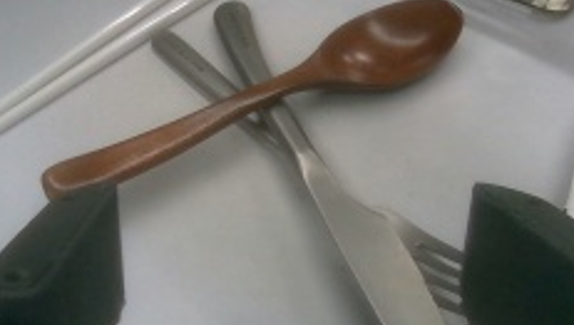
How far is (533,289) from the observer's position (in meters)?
0.083

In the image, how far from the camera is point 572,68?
23.4 centimetres

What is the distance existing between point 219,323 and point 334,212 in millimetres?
54

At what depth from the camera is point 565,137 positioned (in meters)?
0.215

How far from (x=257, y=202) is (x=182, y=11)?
0.384ft

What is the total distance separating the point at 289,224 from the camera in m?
0.200

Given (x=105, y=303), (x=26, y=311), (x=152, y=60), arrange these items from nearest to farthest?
(x=26, y=311)
(x=105, y=303)
(x=152, y=60)

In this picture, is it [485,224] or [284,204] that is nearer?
[485,224]

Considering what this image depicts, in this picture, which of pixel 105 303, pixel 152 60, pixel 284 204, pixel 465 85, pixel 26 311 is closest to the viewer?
pixel 26 311

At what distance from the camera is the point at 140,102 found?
9.42 inches

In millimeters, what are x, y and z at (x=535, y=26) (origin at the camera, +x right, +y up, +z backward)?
(109, 60, -248)

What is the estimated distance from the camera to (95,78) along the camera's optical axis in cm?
24.9

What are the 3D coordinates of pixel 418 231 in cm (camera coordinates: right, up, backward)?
(4.6, -2.4, -19.2)

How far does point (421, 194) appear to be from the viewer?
204 millimetres

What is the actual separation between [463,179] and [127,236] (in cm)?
12.8

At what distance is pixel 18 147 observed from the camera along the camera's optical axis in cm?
22.8

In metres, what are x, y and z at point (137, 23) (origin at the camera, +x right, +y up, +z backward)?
(-0.075, 0.070, -0.269)

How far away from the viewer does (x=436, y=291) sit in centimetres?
17.3

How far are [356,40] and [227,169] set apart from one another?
7.5cm

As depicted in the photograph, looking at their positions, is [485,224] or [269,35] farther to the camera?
[269,35]

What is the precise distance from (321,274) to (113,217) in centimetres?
11.0

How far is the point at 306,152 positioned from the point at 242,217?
0.112 feet
